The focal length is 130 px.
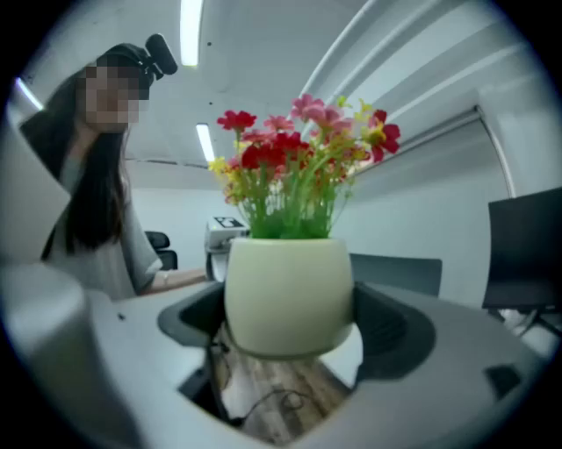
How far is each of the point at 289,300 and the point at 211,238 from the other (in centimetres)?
18.5

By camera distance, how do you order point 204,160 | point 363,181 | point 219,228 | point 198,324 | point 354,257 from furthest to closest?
point 204,160, point 363,181, point 354,257, point 219,228, point 198,324

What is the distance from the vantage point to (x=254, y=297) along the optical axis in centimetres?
7.3

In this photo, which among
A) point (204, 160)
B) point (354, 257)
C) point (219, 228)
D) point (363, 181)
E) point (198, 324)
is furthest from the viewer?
point (204, 160)

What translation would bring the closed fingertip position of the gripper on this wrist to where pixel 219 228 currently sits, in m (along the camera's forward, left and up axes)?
(0.106, 0.099, 0.042)

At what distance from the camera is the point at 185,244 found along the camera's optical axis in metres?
2.799

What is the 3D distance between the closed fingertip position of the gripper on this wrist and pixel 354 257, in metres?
0.954

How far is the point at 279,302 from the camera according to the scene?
6.9cm

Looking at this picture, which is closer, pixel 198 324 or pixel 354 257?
pixel 198 324

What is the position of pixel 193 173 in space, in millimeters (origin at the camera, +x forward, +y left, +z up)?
(3203, 2490, 1383)

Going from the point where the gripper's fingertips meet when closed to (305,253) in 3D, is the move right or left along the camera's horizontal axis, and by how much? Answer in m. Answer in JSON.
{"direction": "right", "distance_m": 0.020}

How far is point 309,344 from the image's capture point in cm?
6.7

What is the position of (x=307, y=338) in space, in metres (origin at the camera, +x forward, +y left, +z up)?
(0.067, -0.016, -0.074)

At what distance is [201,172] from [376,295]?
4236 millimetres

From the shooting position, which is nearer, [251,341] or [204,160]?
[251,341]

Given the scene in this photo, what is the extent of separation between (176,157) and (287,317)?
4203 mm

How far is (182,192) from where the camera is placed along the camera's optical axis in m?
3.006

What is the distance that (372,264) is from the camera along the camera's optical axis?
0.725 meters

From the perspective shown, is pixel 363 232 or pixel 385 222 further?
pixel 363 232

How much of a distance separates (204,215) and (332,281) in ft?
12.020

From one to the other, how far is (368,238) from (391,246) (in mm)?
221

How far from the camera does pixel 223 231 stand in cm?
21.3

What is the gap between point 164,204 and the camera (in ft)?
9.042

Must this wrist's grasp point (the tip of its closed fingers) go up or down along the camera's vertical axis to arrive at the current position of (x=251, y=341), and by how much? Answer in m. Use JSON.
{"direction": "down", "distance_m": 0.028}

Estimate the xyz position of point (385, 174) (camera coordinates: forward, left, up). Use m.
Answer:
(0.864, -0.816, 0.383)

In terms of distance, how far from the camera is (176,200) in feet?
9.534

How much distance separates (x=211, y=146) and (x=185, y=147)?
1.082m
